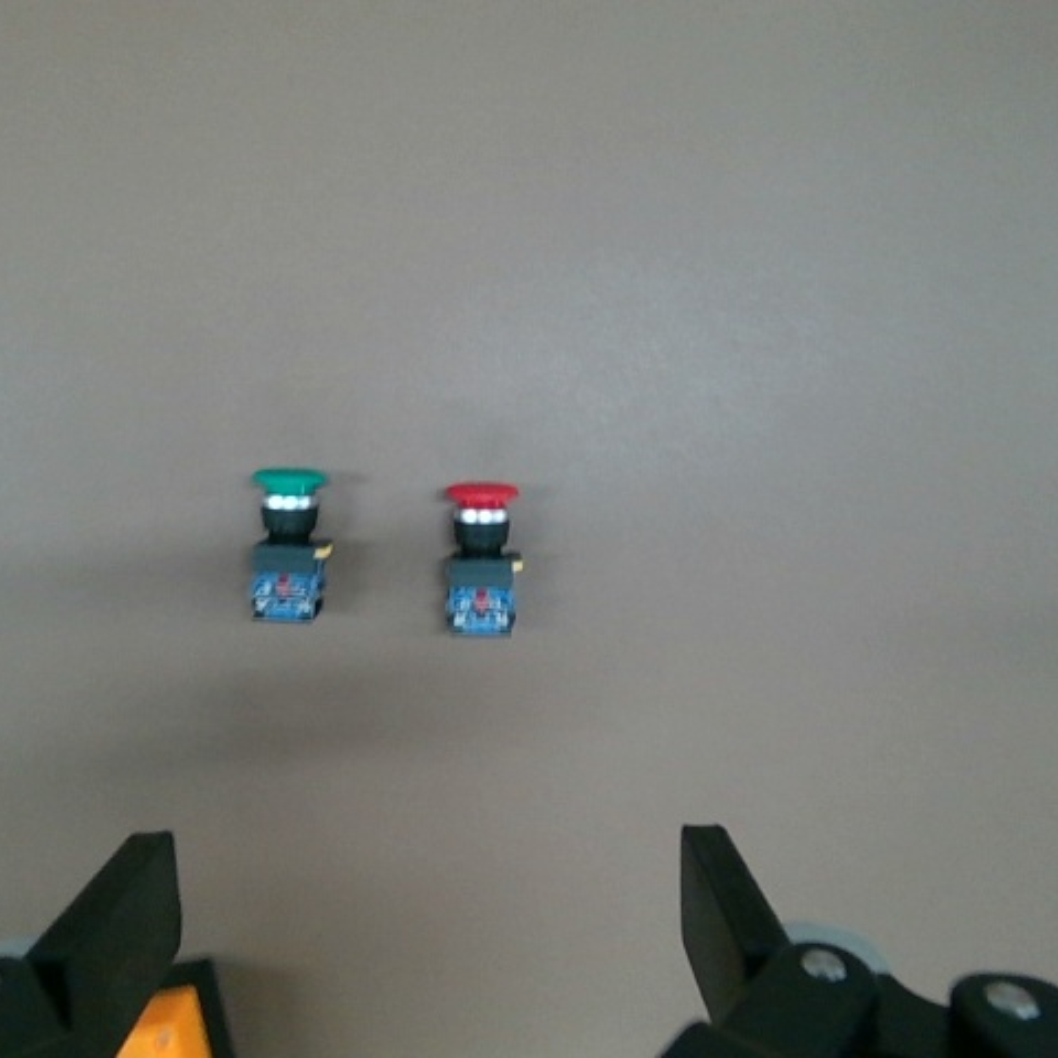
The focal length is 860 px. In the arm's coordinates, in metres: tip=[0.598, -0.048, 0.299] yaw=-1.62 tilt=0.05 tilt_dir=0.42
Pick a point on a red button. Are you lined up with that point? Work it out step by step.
Red button: at (481, 565)
Where the gripper would land: (472, 610)
Gap right in the picture ≈ 0.005 m
Gap up in the picture ≈ 0.023 m
Picture right, in the arm's axes = (cos(yaw), sin(yaw)) = (cos(-1.62), sin(-1.62)) = (-0.049, -0.999)
Picture up, in the arm's axes = (-sin(yaw), cos(yaw)) = (0.999, -0.049)
Move = gap right × picture right + gap up × picture up = 0.005 × (-0.049, -0.999) + 0.023 × (0.999, -0.049) = (0.023, -0.006) m
Goal = tip + move = (0.598, -0.048) + (0.023, -0.006) = (0.621, -0.054) m
Distance to move = √(0.023² + (-0.006)²) = 0.024 m
Lined up (within 0.02 m)? 0.024 ≥ 0.02, so no
